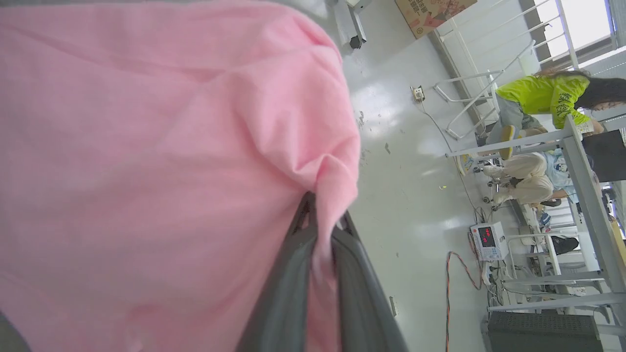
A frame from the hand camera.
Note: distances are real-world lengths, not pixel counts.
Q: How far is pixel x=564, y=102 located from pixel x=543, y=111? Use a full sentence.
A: The straight-line distance between pixel x=564, y=102 and pixel x=543, y=111 is 12 cm.
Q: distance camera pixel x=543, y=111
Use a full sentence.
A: The photo places pixel x=543, y=111 at a depth of 168 cm.
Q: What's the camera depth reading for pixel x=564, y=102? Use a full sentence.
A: Seen from the camera, pixel x=564, y=102 lies at a depth of 159 cm.
